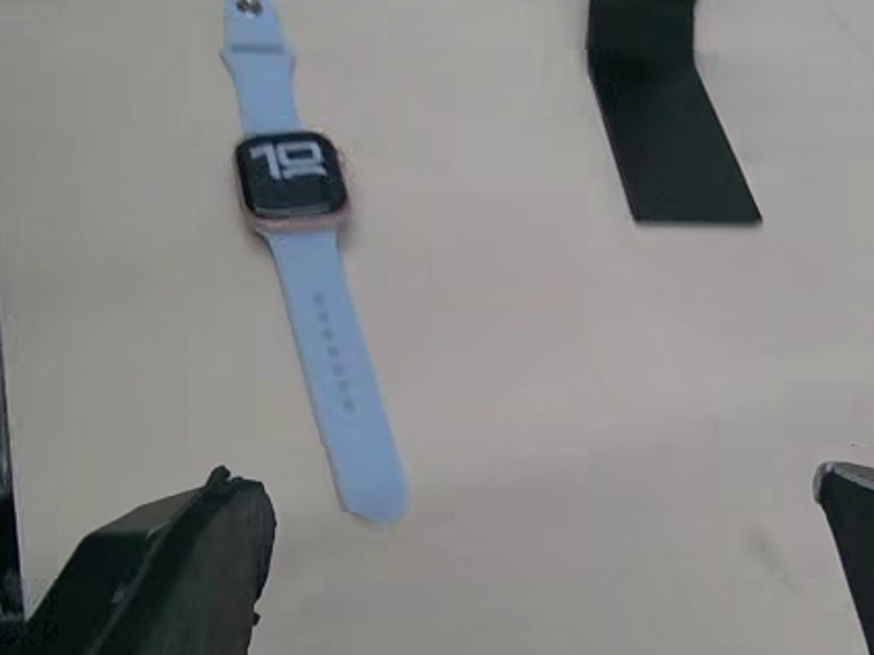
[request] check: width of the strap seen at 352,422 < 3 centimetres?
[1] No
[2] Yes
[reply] 2
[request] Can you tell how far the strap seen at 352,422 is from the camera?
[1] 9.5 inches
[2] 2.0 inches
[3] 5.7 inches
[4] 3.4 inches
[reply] 1
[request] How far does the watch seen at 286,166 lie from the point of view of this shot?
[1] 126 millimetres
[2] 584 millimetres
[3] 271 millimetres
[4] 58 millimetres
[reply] 3
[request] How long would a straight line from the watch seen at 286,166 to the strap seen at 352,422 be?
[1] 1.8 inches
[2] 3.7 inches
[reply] 2
